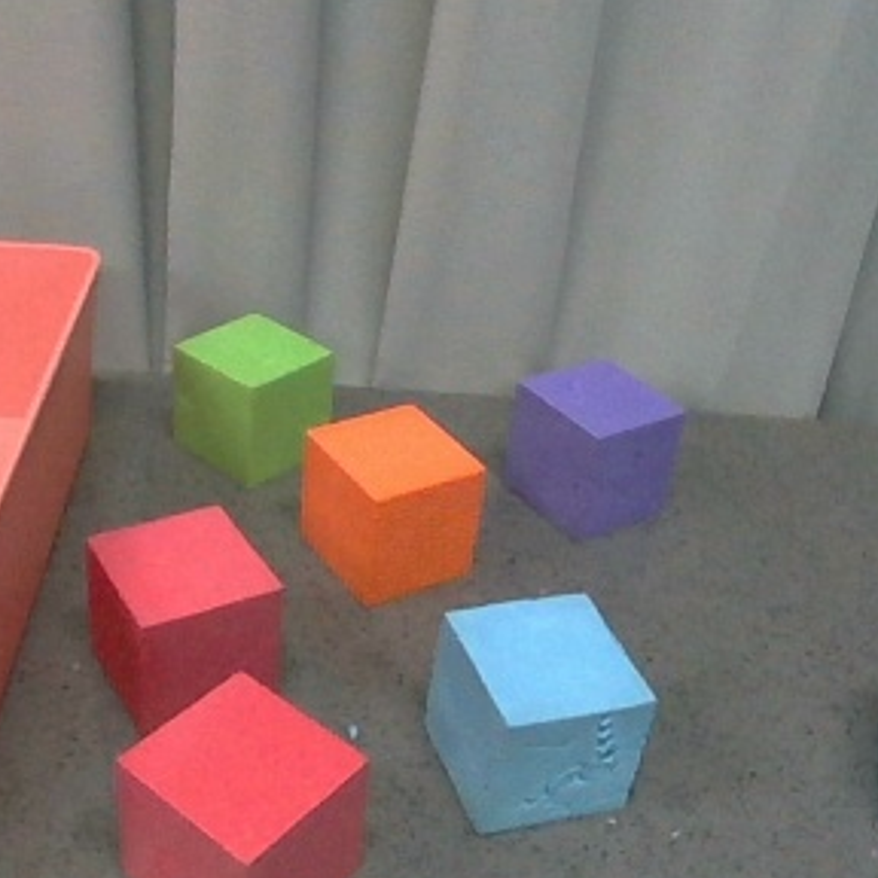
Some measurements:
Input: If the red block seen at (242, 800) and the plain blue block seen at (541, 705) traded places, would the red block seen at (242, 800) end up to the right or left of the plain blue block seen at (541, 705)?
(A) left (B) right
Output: B
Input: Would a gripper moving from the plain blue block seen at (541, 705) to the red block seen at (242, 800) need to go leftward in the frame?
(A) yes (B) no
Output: A
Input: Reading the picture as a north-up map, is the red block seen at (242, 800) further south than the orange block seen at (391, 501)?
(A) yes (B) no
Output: A
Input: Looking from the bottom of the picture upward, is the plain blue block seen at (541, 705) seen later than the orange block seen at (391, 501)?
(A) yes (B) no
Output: B
